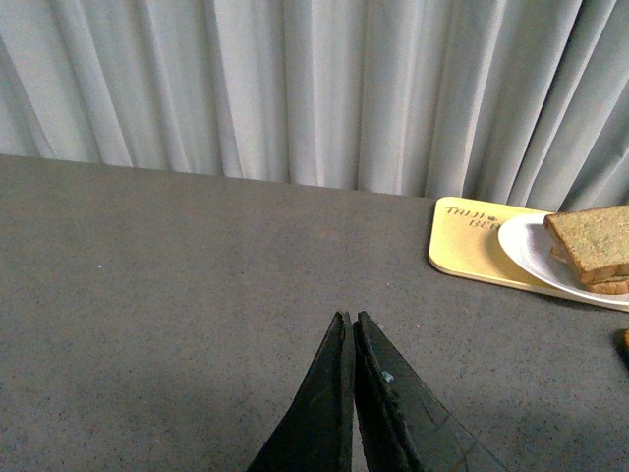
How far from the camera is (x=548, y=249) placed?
54.5 cm

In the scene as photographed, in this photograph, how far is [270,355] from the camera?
394mm

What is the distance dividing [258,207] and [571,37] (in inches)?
20.11

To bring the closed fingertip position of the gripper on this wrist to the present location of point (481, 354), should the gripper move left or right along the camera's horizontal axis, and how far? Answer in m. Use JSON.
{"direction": "right", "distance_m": 0.161}

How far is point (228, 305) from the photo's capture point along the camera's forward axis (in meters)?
0.459

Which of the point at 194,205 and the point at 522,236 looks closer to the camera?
the point at 522,236

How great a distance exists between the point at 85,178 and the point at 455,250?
0.700 metres

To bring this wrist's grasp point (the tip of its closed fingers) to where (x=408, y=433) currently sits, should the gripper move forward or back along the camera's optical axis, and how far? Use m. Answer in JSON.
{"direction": "back", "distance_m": 0.041}

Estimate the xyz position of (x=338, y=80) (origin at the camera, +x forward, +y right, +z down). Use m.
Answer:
(0.653, 0.041, -0.270)

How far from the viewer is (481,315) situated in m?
0.447

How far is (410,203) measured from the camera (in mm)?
701

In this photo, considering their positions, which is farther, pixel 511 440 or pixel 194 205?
pixel 194 205

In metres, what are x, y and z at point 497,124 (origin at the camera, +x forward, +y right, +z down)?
(0.646, 0.305, -0.195)

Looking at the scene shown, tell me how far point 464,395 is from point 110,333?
36.2cm

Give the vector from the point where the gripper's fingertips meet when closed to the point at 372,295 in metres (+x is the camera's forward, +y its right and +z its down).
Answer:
(0.374, 0.062, 0.044)

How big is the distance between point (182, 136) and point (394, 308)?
52.2 cm

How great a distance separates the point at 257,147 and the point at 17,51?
1.432 ft

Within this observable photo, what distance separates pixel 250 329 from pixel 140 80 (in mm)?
540

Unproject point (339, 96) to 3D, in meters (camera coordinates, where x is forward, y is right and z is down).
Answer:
(0.669, 0.044, -0.247)

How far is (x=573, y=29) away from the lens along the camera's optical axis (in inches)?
20.24

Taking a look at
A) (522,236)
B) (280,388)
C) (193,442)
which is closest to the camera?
(193,442)

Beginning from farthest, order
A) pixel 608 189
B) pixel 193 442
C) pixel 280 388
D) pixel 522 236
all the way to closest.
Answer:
1. pixel 608 189
2. pixel 522 236
3. pixel 280 388
4. pixel 193 442

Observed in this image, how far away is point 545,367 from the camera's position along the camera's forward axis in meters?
0.385

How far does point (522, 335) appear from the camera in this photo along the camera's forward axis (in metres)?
0.420

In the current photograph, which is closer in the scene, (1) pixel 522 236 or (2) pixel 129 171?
(1) pixel 522 236

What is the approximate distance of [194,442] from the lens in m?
0.315

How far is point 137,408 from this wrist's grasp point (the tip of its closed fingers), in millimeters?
314
